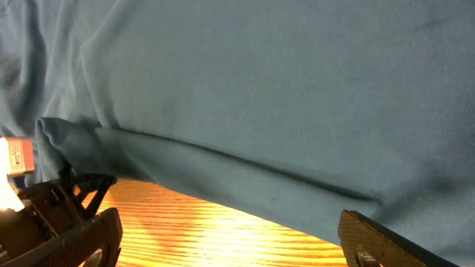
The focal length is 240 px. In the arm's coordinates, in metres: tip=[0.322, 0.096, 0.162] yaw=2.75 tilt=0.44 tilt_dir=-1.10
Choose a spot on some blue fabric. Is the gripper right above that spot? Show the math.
Blue fabric: pixel (284, 107)
Spot straight below the gripper: (291, 143)
Error right in the picture ≈ -0.009 m
Error up in the picture ≈ 0.038 m
Picture right, in the arm's axes = (cos(yaw), sin(yaw)) = (cos(2.75), sin(2.75)) = (-0.924, 0.382)
Picture up, in the arm's axes = (-sin(yaw), cos(yaw)) = (-0.382, -0.924)
Move = error right × picture right + error up × picture up = -0.009 × (-0.924, 0.382) + 0.038 × (-0.382, -0.924) = (-0.006, -0.039) m
New position = tip + move = (0.322, 0.096) + (-0.006, -0.039) = (0.316, 0.057) m
Length of the move = √((-0.006)² + (-0.039)²) = 0.039 m
Lined up (within 0.02 m)? 0.039 ≥ 0.02, so no
